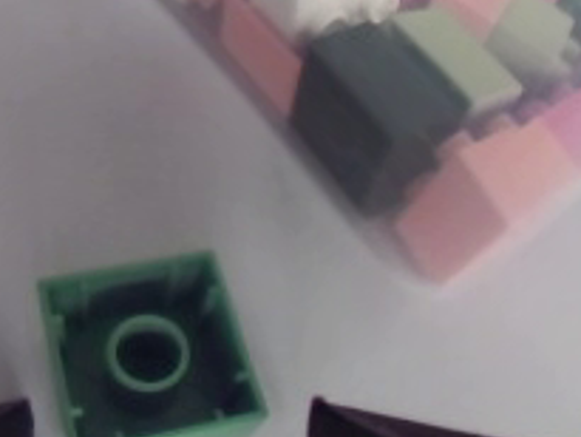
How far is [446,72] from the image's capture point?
0.140m

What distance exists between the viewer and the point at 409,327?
0.141 metres

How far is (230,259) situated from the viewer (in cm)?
13.9

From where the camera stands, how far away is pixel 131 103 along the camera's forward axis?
158 millimetres

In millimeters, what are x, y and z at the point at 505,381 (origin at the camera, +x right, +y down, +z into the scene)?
(51, 36, 140)

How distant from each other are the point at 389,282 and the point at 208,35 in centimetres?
8.3

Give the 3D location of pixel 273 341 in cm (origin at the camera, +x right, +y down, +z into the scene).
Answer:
(-0.3, 2.5, 13.1)

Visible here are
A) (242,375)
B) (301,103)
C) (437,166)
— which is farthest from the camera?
(301,103)

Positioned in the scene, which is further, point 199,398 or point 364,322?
point 364,322

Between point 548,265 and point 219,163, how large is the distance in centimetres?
9.1

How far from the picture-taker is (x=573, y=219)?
6.94 inches

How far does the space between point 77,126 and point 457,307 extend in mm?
101

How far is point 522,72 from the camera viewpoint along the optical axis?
150mm

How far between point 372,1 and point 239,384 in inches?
3.72

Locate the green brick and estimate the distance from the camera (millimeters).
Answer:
(145,361), 105 millimeters

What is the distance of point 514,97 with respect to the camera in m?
0.144

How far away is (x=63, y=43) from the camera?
0.165 metres

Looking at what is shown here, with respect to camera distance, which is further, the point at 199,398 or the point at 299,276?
the point at 299,276
